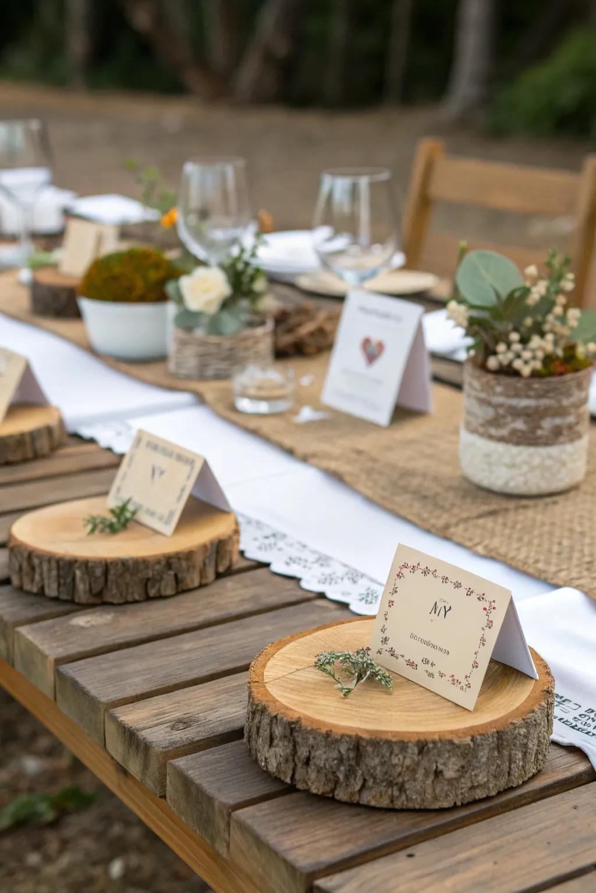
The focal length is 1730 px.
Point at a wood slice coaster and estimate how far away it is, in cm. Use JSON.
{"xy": [392, 728], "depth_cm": 111.2}
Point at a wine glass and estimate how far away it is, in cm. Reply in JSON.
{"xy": [355, 222], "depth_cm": 188.3}
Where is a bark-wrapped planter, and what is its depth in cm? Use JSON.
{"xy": [524, 431], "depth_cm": 153.1}
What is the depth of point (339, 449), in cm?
168.9
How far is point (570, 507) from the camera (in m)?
1.537
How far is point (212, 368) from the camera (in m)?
1.934
